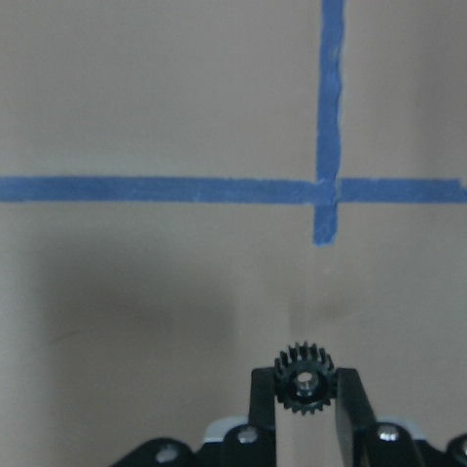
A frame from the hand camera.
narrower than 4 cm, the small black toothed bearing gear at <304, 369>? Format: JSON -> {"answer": true}
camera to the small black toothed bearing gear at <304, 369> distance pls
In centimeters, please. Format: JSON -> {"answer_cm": 14.9}
